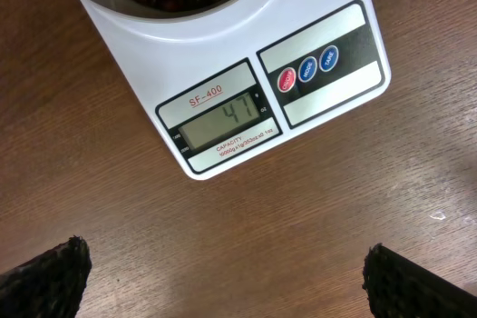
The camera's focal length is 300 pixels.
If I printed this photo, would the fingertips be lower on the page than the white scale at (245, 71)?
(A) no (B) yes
B
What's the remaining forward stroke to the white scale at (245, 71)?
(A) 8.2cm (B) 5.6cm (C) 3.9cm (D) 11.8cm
D
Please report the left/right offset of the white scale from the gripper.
0.8cm to the right
